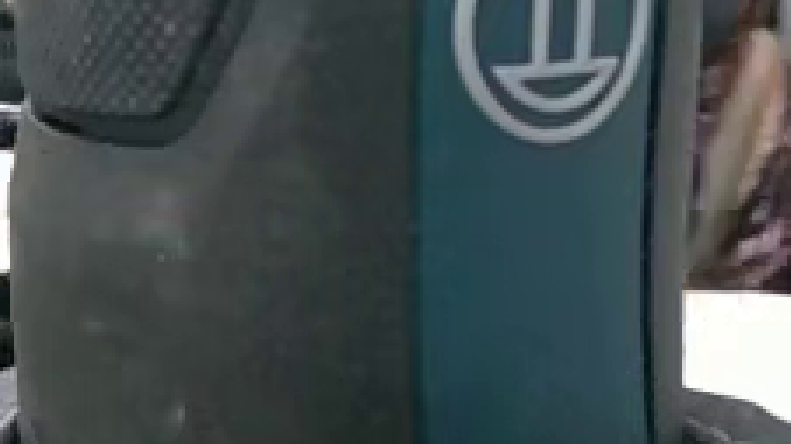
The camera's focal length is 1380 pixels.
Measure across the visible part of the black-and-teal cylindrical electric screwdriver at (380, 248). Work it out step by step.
True size ≈ 3.5 cm
Edges: (15, 248), (680, 248)
Size in pixels = 680 - 15 = 665 px
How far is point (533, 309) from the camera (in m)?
0.07
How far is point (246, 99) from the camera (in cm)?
6.3
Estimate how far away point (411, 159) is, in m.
0.06
